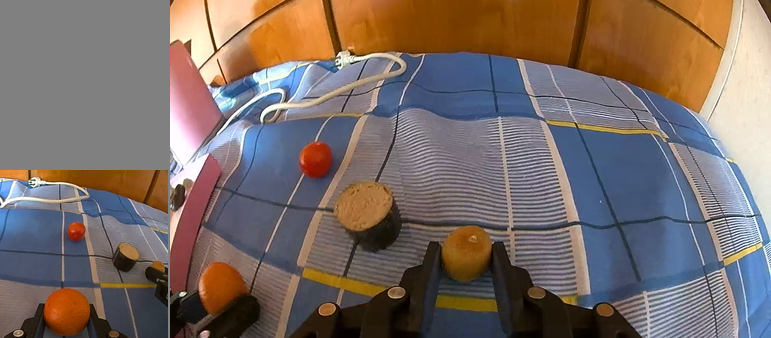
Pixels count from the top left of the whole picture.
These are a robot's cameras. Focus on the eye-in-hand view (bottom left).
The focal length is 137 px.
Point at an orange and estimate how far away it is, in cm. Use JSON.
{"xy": [66, 311], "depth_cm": 9.2}
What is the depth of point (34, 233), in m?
0.20
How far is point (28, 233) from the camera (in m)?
0.20
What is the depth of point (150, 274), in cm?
16.5
